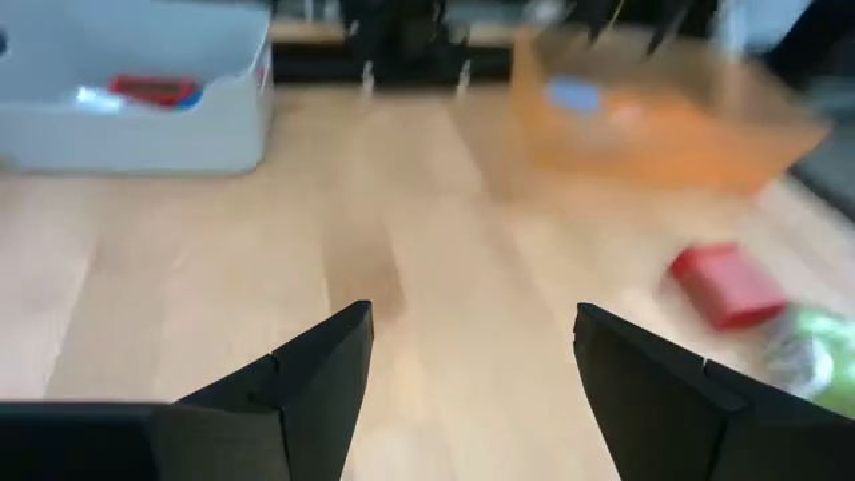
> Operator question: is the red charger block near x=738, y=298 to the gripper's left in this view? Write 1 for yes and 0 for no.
0
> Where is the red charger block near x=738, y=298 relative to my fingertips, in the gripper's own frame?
7.3 inches right / 2.8 inches down / 6.0 inches forward
